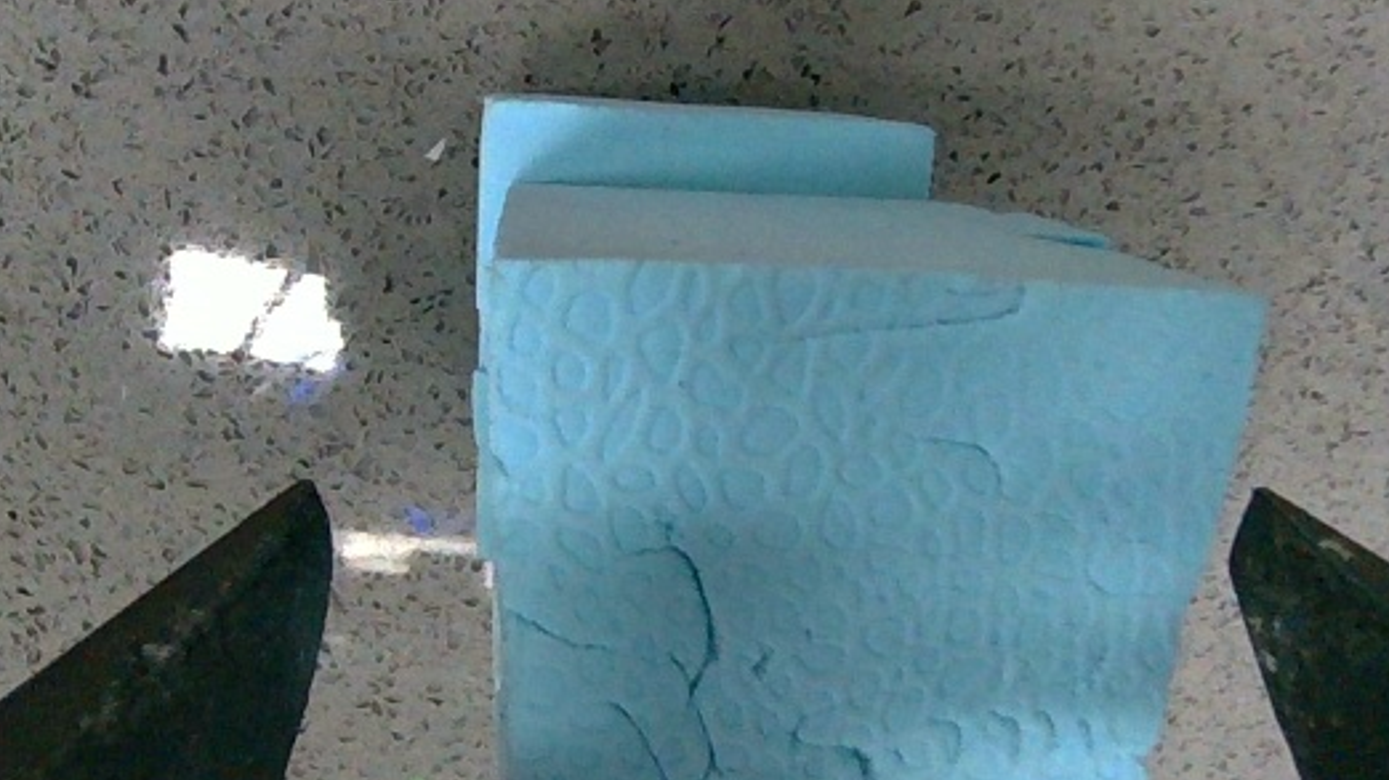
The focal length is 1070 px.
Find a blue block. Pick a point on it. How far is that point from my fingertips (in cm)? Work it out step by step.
Where the fingertips would meet: at (784, 528), depth ≈ 10.2 cm
Blue block: at (852, 480), depth ≈ 8.1 cm
Forward = object depth − fingertip depth = 8.1 − 10.2 = -2.1 cm
Right of the fingertips ≈ 0.3 cm
Down from the fingertips ≈ -0.7 cm
Straight-line distance = √(forward² + right² + down²) = √((-2.1)² + 0.3² + (-0.7)²) = 2.2 cm
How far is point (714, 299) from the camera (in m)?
0.078
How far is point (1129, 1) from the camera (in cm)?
19.8
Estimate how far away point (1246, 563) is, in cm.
10.1
